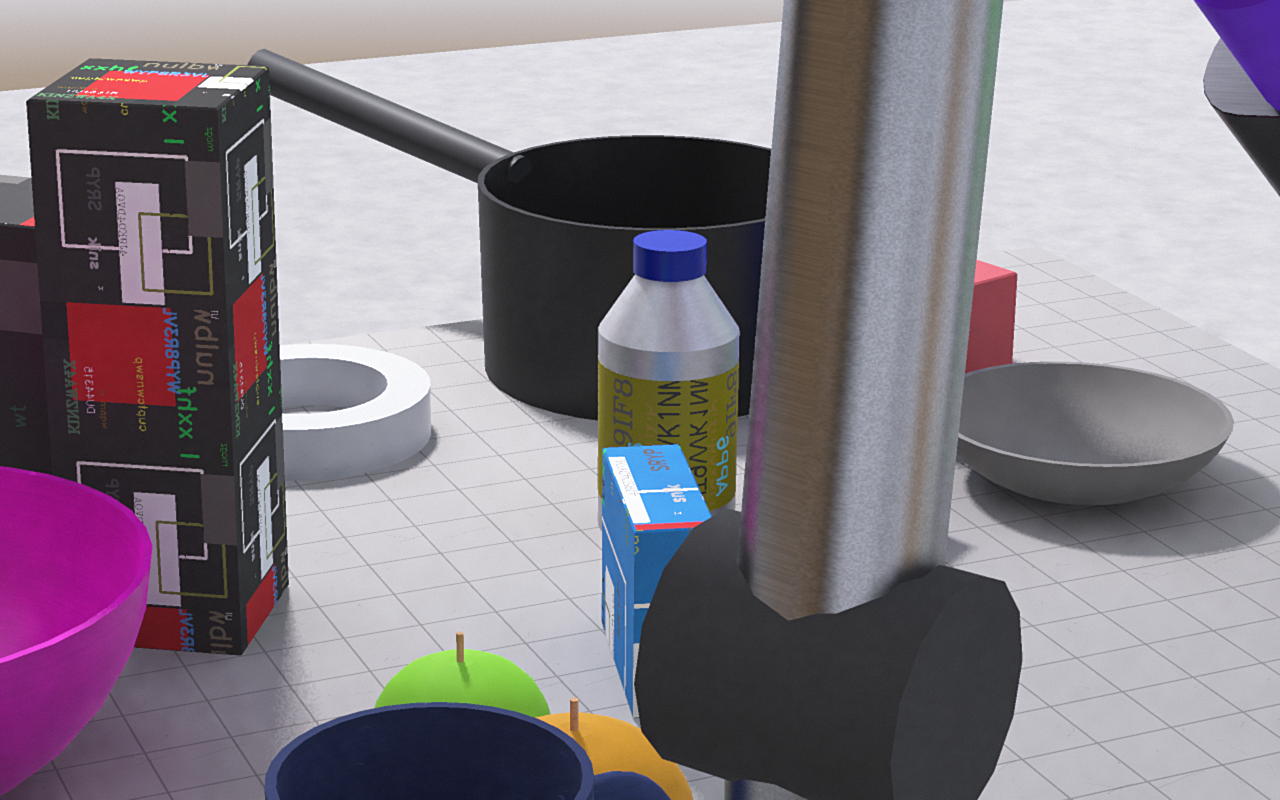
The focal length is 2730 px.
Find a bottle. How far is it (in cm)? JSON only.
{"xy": [671, 365], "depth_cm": 110.6}
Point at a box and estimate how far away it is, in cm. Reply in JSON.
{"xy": [168, 328], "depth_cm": 99.3}
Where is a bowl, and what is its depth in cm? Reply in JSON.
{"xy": [1087, 430], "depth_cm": 124.8}
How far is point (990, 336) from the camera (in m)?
1.33
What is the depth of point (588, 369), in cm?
126.8
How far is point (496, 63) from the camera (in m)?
5.61
